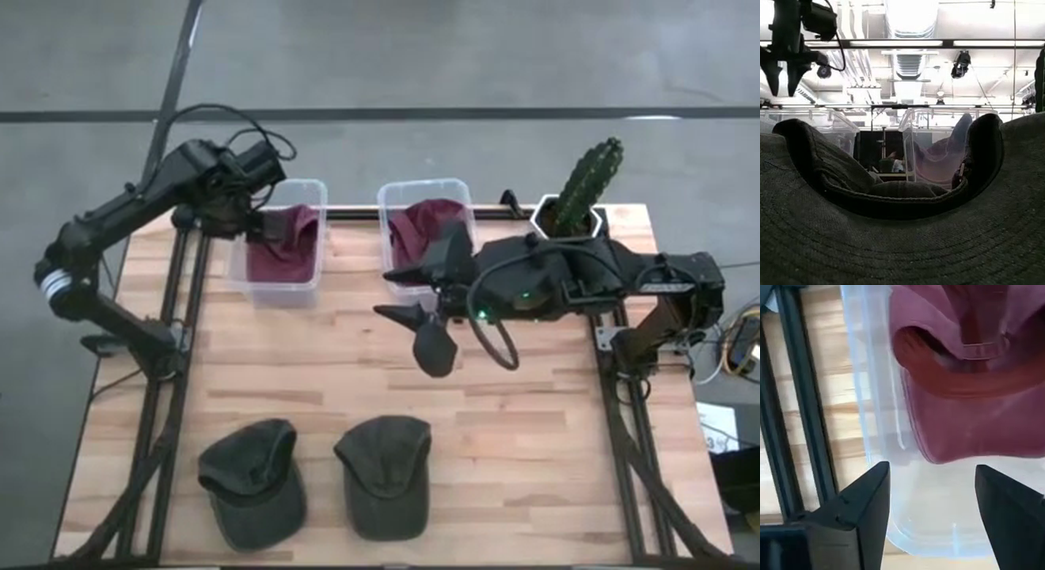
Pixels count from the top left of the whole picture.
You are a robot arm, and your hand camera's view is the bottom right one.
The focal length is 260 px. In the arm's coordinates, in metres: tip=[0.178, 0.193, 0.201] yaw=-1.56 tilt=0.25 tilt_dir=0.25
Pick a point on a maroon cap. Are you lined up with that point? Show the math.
Maroon cap: pixel (997, 380)
Where the gripper would land: (932, 434)
Gap right in the picture ≈ 0.066 m
Gap up in the picture ≈ 0.053 m
Picture right, in the arm's axes = (cos(yaw), sin(yaw)) = (cos(-1.56), sin(-1.56)) = (0.011, -1.000)
Picture up, in the arm's axes = (-sin(yaw), cos(yaw)) = (1.000, 0.011)
Move = gap right · picture right + gap up · picture up = 0.066 · (0.011, -1.000) + 0.053 · (1.000, 0.011) = (0.054, -0.065) m
Goal = tip + move = (0.178, 0.193) + (0.054, -0.065) = (0.232, 0.128) m
Distance to move = √(0.054² + (-0.065)²) = 0.085 m
Lined up (within 0.02 m)? 0.085 ≥ 0.02, so no
